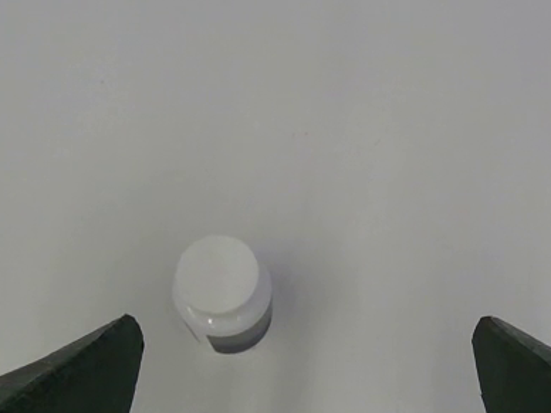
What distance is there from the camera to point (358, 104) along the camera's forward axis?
0.404m

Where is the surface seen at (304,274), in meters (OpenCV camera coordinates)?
(0.019, 0.044, 0.352)

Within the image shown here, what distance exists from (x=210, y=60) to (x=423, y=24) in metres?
0.166

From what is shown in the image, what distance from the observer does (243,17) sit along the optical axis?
432mm

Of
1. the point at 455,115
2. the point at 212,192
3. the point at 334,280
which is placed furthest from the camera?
the point at 455,115

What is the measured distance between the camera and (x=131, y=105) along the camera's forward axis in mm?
400

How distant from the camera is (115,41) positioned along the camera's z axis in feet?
1.381

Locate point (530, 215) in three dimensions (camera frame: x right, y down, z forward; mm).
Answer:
(176, 6, 371)

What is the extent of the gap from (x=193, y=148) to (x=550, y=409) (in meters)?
0.319

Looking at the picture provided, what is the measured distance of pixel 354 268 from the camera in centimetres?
35.4

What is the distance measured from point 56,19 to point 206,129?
143 millimetres

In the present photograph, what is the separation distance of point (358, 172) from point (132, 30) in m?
0.196

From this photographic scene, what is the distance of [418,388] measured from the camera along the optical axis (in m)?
0.324

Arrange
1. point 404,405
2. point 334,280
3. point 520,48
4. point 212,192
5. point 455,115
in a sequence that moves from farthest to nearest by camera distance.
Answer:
point 520,48 → point 455,115 → point 212,192 → point 334,280 → point 404,405

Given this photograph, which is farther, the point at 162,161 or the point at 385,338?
the point at 162,161

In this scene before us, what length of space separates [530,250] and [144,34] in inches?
12.34

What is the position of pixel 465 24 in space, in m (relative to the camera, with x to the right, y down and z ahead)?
(0.148, -0.141, 0.435)

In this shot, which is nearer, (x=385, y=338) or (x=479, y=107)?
(x=385, y=338)

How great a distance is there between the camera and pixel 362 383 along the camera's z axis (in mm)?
325

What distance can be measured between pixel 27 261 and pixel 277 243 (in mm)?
155

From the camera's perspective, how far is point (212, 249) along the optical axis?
0.268 meters

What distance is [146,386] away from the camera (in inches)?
12.76

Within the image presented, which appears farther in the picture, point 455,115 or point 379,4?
point 379,4
